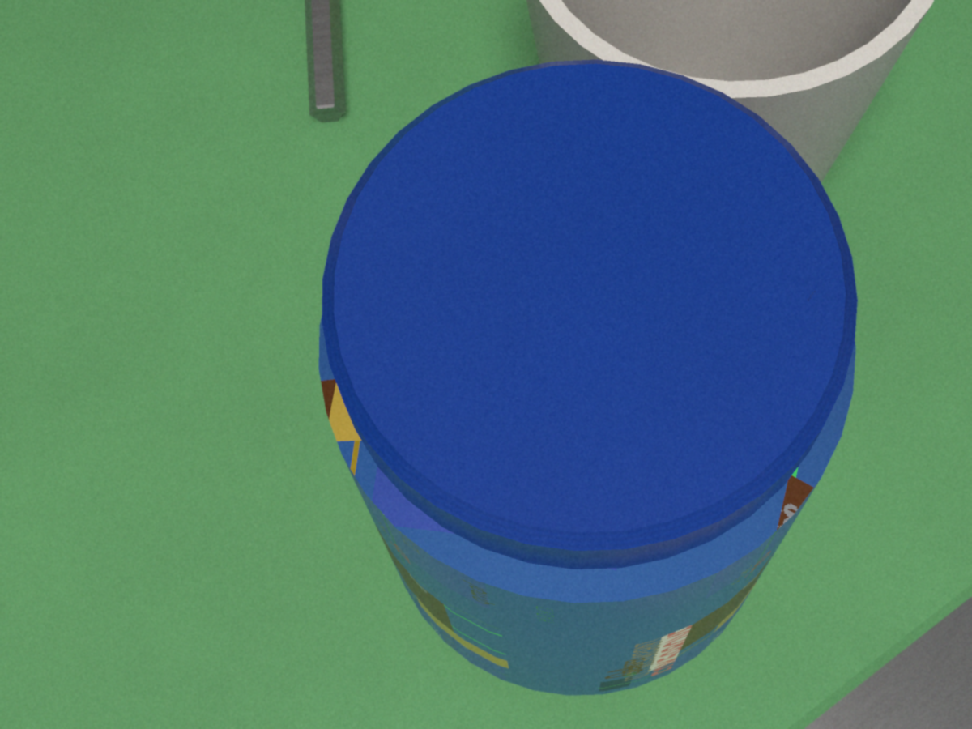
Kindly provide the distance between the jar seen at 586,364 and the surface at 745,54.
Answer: 146 millimeters.
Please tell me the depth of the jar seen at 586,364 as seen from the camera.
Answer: 193 millimeters.
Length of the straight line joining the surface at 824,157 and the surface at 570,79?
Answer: 73 millimeters.
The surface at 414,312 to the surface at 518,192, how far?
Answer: 23 millimeters.
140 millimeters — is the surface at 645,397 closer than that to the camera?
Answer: No.
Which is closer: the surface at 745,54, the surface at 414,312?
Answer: The surface at 414,312.
